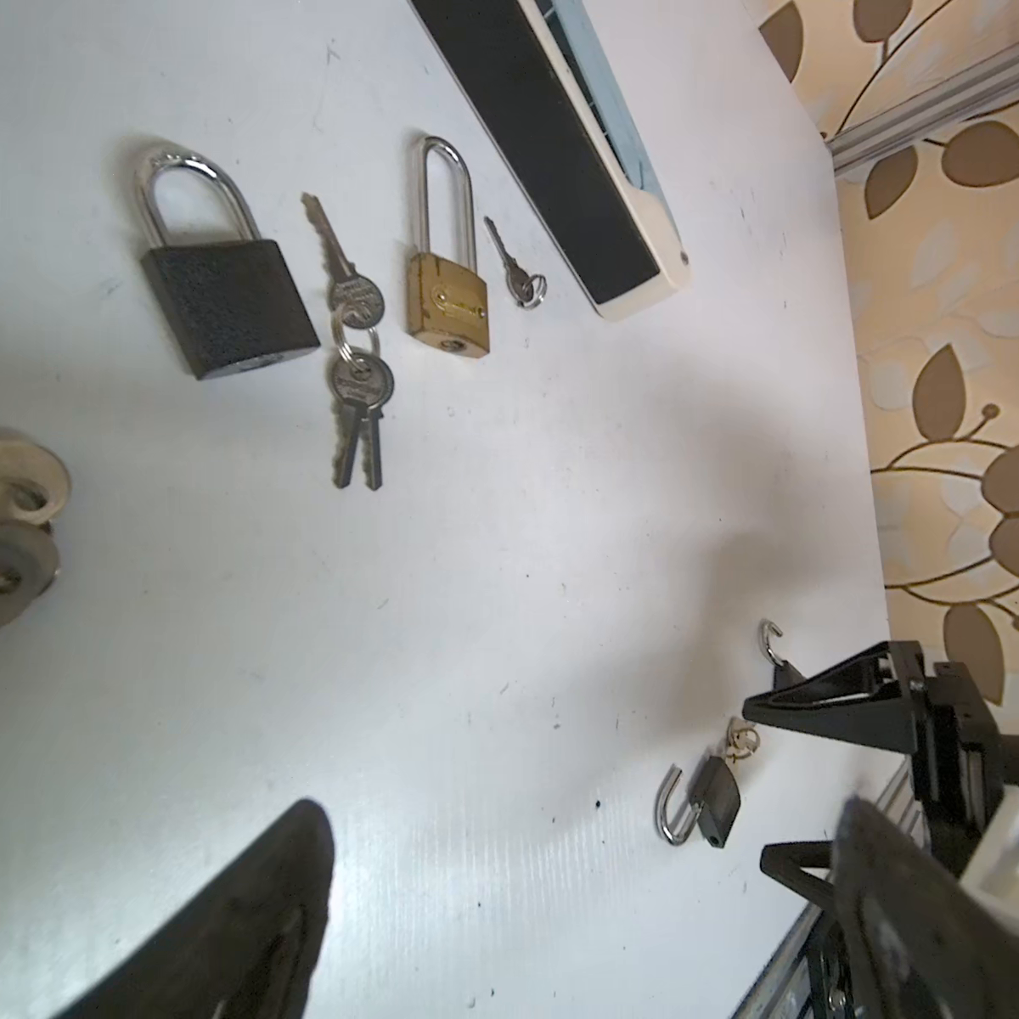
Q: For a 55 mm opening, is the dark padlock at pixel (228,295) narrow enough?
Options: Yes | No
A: Yes
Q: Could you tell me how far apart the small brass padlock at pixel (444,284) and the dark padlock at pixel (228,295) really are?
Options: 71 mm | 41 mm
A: 71 mm
